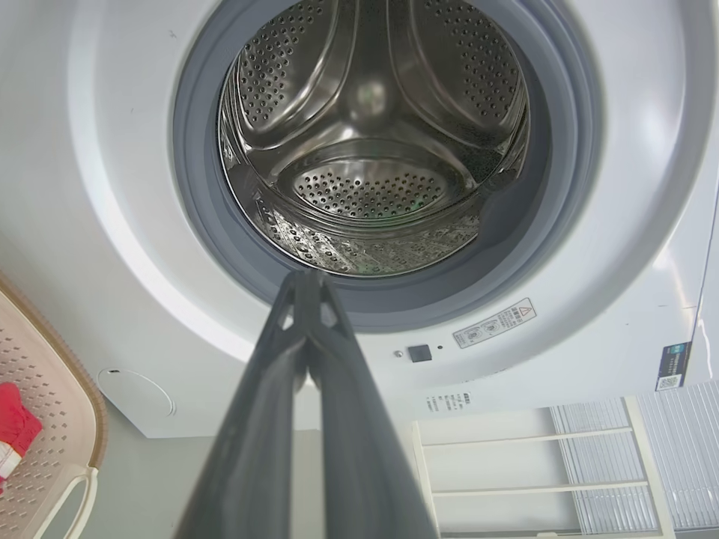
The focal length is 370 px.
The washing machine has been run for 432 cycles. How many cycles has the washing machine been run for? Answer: 432 cycles
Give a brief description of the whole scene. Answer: A white front-loading washing machine stands open, showing its empty metal drum and grey rubber seal. A pale perforated basket with something red in it is at the left, and a white rack is at the lower right. A dark gripper reaches in from the bottom edge.
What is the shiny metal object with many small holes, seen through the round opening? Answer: A washing machine drum
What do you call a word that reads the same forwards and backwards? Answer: A word that reads the same in both directions is called a palindrome.
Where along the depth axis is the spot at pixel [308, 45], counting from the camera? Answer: 58.2 centimeters.
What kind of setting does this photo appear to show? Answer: It appears to show a home laundry area.
